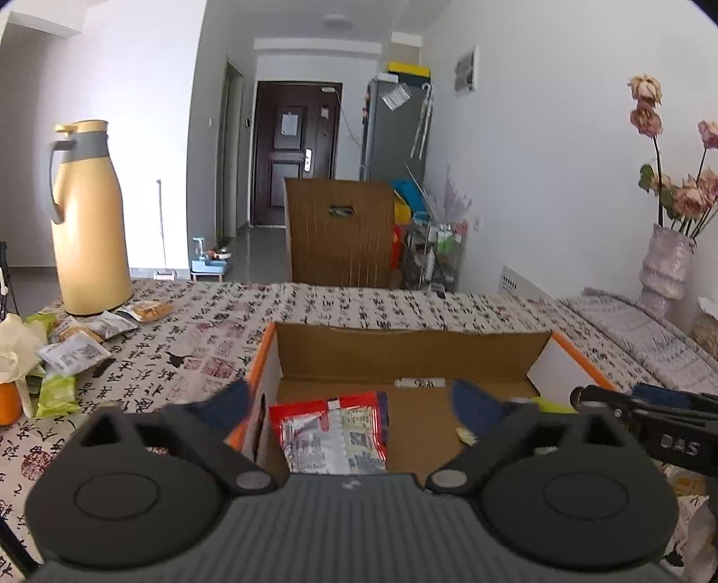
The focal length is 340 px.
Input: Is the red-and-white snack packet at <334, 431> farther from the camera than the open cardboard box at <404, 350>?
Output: no
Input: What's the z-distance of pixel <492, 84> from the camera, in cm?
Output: 149.6 cm
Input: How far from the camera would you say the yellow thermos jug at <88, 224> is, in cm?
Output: 38.1 cm
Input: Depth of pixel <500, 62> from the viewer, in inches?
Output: 54.1 in
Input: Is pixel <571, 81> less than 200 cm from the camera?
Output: yes
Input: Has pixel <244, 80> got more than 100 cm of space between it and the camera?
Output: yes
